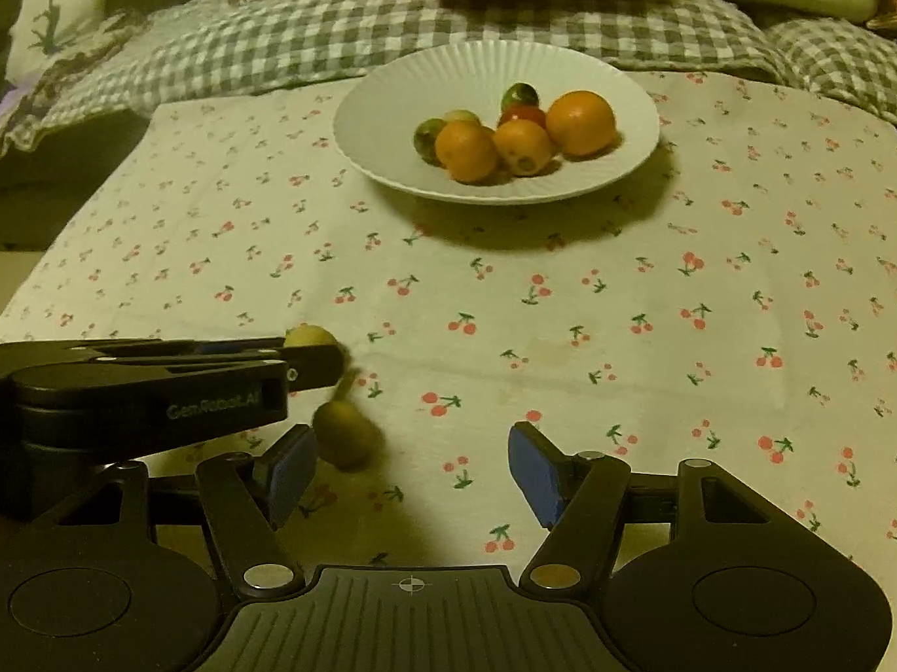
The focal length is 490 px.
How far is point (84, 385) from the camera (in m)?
0.097
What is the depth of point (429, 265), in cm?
26.3
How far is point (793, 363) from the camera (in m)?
0.179
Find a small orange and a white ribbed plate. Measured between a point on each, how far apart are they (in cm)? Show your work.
Small orange: pixel (465, 148), depth ≈ 25.2 cm
White ribbed plate: pixel (465, 74), depth ≈ 34.5 cm
Gap in the image plane ≈ 9.8 cm
Depth gap = 34.5 - 25.2 = 9.3 cm
Distance = √(gap in the image plane² + depth gap²) = √(9.8² + 9.3²) = 13.5 cm
